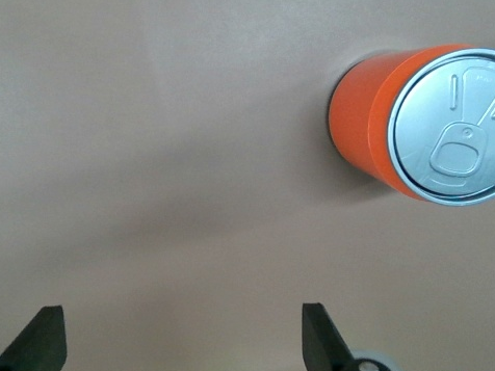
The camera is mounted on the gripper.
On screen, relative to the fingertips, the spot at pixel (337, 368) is lower.
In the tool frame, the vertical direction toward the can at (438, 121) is up.
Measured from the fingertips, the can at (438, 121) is 14.4 in away.
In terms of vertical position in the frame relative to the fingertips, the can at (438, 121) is further up.
